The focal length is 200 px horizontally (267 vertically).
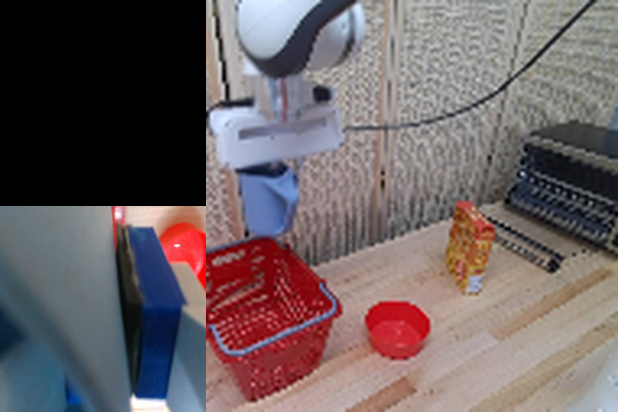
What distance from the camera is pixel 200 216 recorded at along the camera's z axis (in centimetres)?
33.5

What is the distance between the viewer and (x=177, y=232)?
333 mm

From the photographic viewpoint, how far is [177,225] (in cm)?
33.7

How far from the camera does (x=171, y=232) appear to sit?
13.19 inches

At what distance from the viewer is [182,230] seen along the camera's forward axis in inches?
13.07

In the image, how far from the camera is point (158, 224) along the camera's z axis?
1.112 feet
